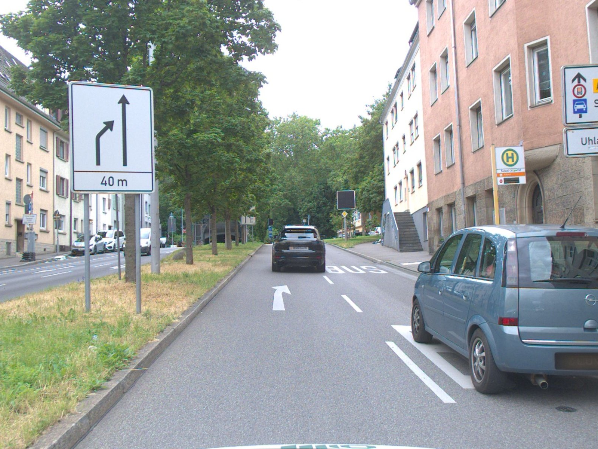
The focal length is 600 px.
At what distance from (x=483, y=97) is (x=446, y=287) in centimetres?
1468

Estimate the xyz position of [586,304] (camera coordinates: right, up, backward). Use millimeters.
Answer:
(2347, -625, -4940)

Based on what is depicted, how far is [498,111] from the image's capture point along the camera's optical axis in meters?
17.5

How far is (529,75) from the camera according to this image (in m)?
15.6

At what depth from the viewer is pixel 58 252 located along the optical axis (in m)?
44.9

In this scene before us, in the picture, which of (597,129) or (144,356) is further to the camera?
(597,129)

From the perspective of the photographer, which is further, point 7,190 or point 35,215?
point 35,215

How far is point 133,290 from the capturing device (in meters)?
12.7

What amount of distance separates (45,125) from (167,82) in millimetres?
36381

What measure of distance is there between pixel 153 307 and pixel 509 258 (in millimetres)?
6437

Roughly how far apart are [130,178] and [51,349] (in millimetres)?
3757

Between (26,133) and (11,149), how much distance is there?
2897mm

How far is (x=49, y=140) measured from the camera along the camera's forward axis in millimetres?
47580

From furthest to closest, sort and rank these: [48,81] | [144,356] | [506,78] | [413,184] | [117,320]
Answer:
[413,184]
[506,78]
[48,81]
[117,320]
[144,356]

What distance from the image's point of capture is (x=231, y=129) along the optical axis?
21736 mm

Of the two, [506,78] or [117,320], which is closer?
[117,320]

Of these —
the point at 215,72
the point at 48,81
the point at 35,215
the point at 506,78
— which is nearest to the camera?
the point at 48,81

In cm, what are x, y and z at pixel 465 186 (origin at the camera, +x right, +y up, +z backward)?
(626, 135, -2263)

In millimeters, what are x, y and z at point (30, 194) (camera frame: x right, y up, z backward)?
(-19428, 2106, -43554)

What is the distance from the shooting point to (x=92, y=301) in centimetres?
1100

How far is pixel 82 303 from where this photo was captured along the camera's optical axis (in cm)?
1086

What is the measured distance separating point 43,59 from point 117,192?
14.9 ft

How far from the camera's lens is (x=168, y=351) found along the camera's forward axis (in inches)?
293
